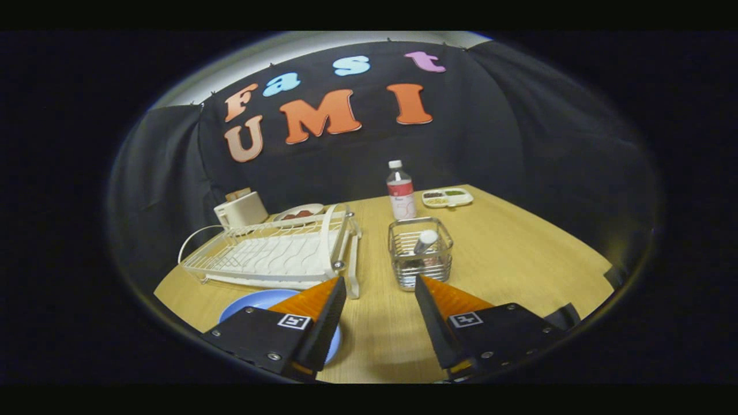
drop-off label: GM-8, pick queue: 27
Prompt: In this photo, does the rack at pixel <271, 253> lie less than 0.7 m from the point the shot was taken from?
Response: yes

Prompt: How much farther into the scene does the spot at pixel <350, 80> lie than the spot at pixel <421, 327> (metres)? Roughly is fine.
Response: 0.37 m

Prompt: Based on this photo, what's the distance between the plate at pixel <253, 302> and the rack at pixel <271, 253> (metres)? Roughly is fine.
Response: 0.20 m

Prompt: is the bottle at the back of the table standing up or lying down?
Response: standing upright

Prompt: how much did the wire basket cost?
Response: The photo doesn't show a price for the basket, so I can't tell.

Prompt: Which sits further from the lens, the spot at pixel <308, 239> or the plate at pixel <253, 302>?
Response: the spot at pixel <308, 239>

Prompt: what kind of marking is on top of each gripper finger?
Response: Each finger has a square black-and-white fiducial-style marker on it.

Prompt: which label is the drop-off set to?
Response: The drop-off label is GM-8.

